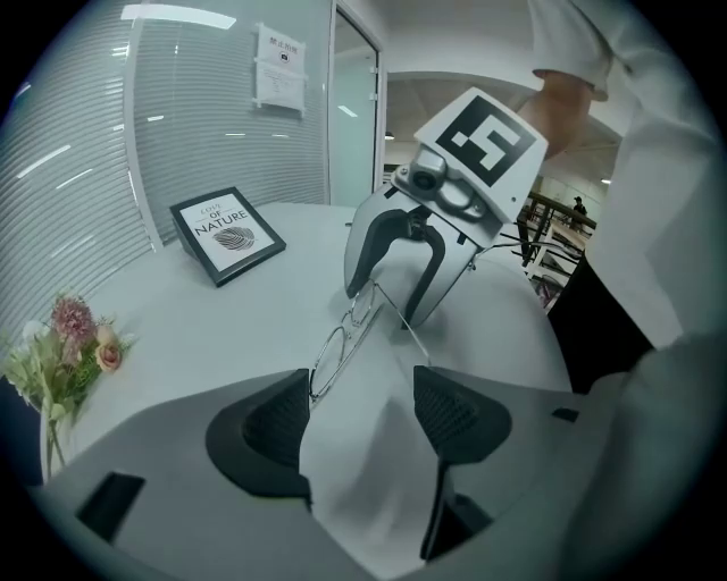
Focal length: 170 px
What is the true 3D distance from the point at (x=333, y=377) to the point at (x=324, y=224) (mm)?

approx. 418 millimeters

What is the true 3D distance from the point at (x=468, y=247) to the point at (x=299, y=221) (mm)?

approx. 480 millimeters

What is the true 3D distance from the point at (x=293, y=294) to the point at (x=264, y=207) (mm)?

approx. 701 millimeters

